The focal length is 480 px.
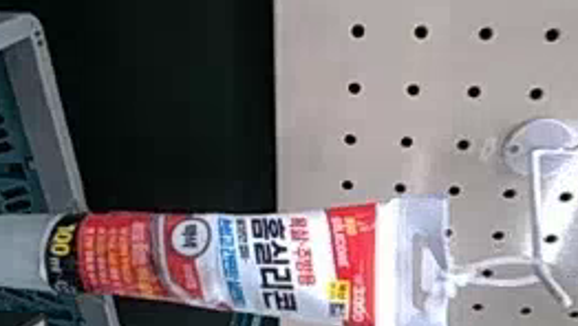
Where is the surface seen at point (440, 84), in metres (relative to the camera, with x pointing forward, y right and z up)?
(0.236, 0.074, 0.039)

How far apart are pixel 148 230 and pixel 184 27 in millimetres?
140

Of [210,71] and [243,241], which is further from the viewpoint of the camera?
[210,71]

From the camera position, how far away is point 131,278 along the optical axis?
0.581 feet

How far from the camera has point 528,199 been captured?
26.4cm

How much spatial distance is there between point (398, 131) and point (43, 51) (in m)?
0.187

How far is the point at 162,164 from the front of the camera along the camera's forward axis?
1.051 ft

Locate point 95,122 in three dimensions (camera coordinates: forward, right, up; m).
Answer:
(0.311, -0.128, 0.027)

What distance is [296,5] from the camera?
22.3cm

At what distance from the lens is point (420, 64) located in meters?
0.232

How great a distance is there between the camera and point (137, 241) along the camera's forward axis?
0.177m

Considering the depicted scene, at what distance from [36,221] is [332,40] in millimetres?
156

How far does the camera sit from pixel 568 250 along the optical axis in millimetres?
278

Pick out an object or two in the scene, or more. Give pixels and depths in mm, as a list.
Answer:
- red-and-white tube (221, 258): 169 mm
- crate (38, 111): 247 mm
- pegboard (464, 56): 228 mm

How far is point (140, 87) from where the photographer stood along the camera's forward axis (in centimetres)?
29.4

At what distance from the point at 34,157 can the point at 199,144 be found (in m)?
0.098

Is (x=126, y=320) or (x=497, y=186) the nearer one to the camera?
(x=497, y=186)

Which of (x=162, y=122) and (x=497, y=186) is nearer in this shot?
(x=497, y=186)
